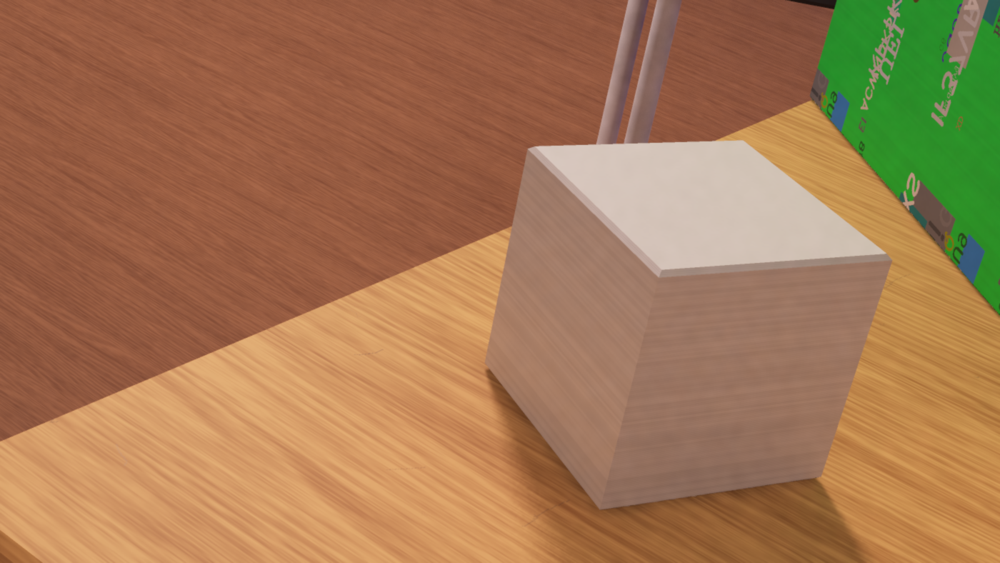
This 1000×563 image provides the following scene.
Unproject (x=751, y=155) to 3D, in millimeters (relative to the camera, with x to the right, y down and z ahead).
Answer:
(52, -26, 330)

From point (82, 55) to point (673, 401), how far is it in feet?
7.456

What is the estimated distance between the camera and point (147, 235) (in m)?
1.973

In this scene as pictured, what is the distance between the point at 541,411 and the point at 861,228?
15.6 cm

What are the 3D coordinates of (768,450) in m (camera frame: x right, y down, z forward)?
(0.052, 0.033, 0.311)

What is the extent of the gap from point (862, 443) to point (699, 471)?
5.1 centimetres

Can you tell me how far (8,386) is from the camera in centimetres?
164.0

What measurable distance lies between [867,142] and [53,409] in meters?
1.280

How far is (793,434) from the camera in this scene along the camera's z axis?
31.2cm

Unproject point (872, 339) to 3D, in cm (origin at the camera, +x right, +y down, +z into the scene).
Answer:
(8.9, 1.4, 38.1)

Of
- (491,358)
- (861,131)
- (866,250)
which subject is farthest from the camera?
(861,131)

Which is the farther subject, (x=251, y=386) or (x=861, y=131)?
(x=861, y=131)

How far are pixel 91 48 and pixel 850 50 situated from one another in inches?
83.45

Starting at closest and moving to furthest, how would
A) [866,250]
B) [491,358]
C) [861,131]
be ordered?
[866,250]
[491,358]
[861,131]

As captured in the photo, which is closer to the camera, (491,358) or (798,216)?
(798,216)

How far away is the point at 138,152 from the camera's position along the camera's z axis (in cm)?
217.3

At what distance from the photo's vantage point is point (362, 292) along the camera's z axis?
0.357 m

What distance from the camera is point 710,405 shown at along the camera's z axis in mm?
297

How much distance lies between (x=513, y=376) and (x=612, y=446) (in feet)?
0.129

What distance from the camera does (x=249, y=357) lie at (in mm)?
325

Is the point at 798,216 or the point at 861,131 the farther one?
the point at 861,131

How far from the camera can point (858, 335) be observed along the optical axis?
305 millimetres

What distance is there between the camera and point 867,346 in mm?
377
